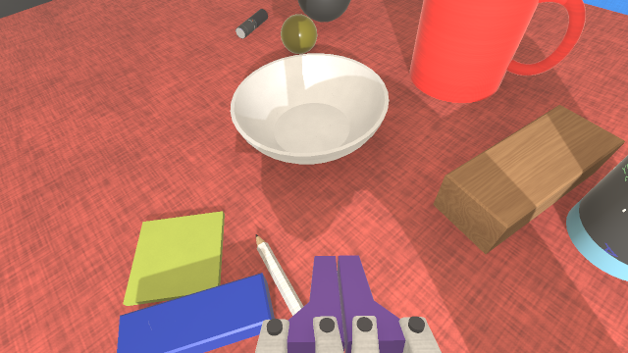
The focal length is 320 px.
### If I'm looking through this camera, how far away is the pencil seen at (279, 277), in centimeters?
20.0 cm from the camera.

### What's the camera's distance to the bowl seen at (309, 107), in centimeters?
Estimated at 30.2 cm.

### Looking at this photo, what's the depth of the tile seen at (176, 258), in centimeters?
21.6 cm or so.

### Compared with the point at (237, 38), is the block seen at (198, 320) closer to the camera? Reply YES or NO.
YES

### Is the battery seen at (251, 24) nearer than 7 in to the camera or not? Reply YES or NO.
NO

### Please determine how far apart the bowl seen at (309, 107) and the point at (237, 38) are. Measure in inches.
That's roughly 6.5 in.

